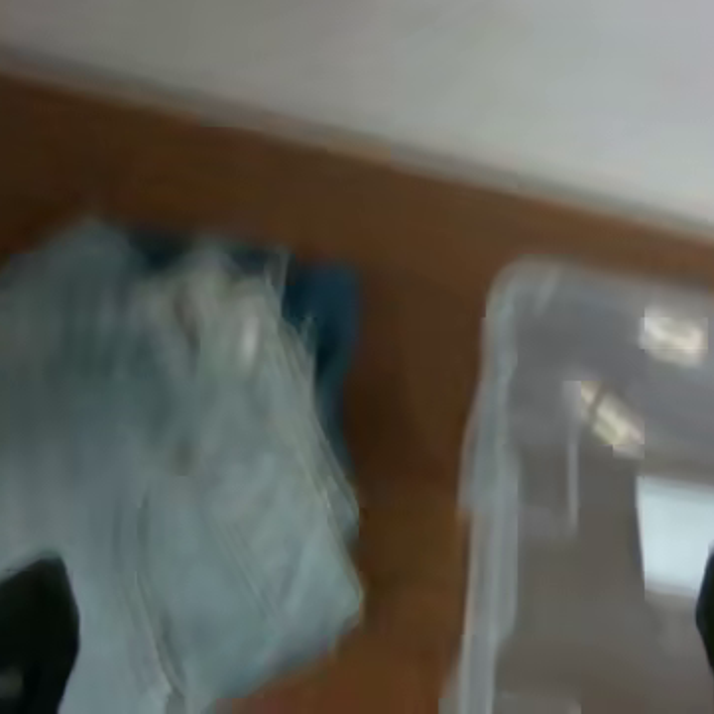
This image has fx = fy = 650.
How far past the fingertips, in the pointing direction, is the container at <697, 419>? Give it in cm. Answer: 31.0 cm
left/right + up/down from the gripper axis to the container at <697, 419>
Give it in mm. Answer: 209 mm right / 161 mm down
